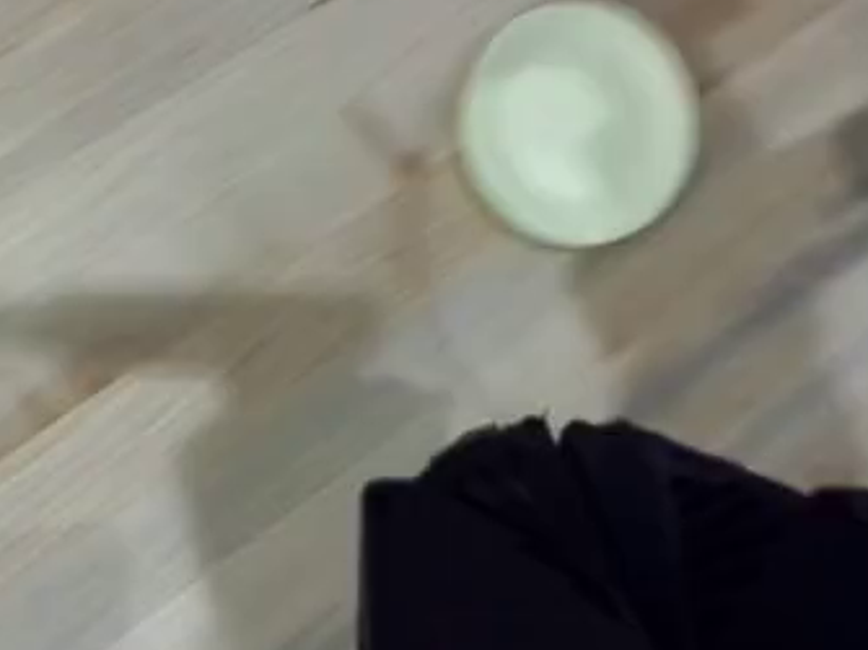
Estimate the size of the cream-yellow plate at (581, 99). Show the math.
Real size ≈ 11.7 cm
Opposite edges: (579, 3), (579, 247)
Size in pixels = 247 − 3 = 244 px
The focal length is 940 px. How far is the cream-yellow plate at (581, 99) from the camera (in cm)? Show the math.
Distance from the camera = focal length × real size ÷ size in pixels = 940 × 11.7 ÷ 244 = 45.1 cm
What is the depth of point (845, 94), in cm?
47.8
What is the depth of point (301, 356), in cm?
42.5
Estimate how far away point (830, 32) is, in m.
0.477
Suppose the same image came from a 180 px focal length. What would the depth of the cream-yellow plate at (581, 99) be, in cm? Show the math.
Distance from the camera = focal length × real size ÷ size in pixels = 180 × 11.7 ÷ 244 = 8.6 cm
